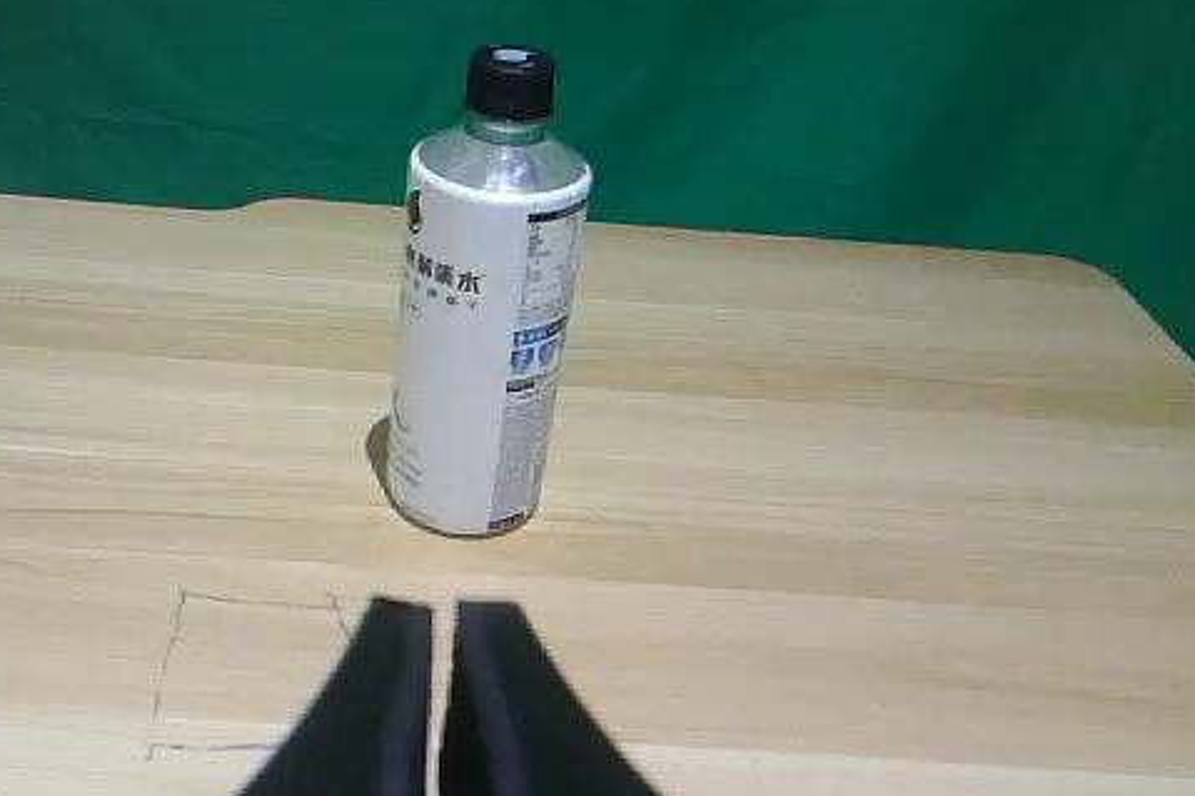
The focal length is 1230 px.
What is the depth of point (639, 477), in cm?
54.3
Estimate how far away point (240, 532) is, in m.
0.490
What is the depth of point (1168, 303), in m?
0.791
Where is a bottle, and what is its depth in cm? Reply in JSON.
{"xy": [500, 195], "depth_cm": 41.2}
